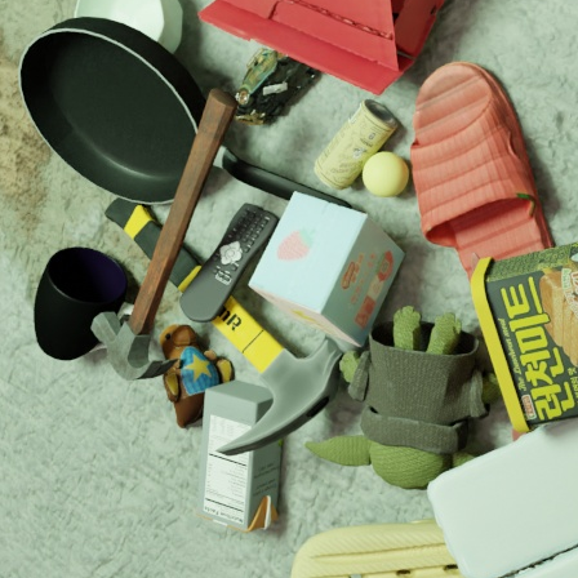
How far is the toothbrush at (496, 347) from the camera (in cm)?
96.9
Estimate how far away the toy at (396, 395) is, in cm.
99.8
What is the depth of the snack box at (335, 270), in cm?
101.7
